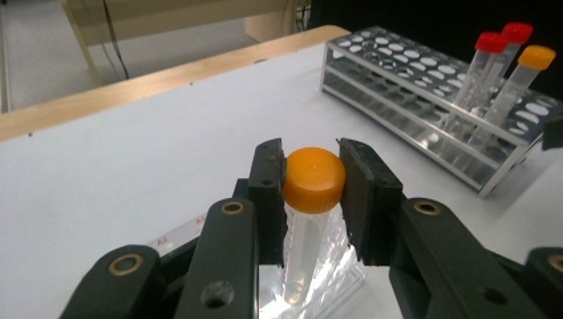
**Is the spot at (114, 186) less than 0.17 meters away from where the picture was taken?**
no

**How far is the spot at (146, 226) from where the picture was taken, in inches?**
Estimated at 9.8 inches.

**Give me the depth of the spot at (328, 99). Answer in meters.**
It's 0.403 meters away.

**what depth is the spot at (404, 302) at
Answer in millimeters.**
71 millimeters.

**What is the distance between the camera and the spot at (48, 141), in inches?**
Around 12.6 inches.

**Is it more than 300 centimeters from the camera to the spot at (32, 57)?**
no

